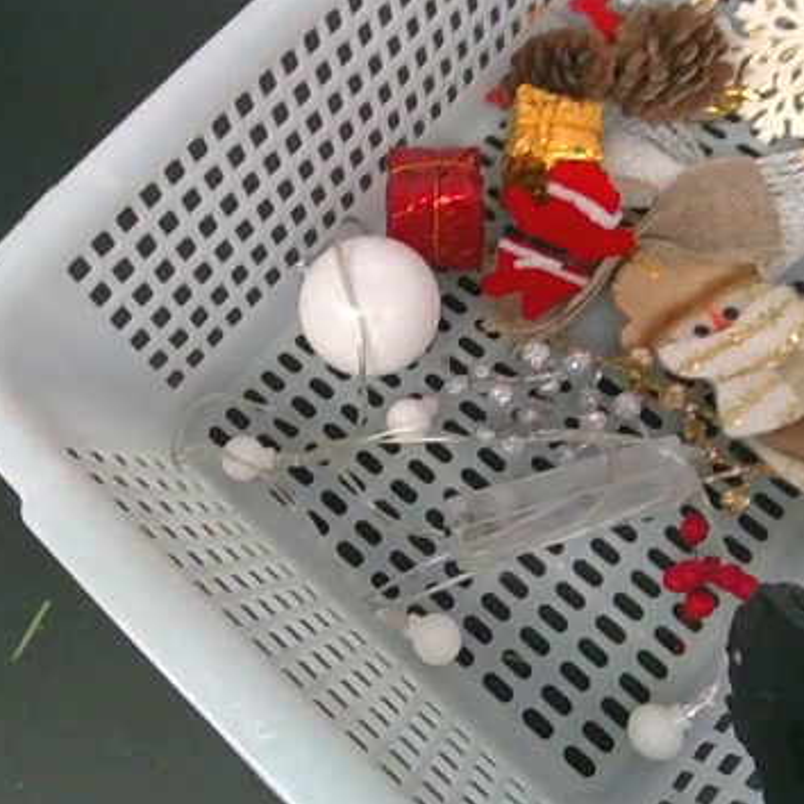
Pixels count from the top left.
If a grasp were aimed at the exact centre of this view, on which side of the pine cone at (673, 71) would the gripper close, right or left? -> Left
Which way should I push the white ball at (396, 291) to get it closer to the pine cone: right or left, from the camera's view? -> Right
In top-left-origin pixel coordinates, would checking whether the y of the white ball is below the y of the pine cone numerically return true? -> No
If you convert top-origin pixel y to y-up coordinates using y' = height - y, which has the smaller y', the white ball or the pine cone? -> The white ball
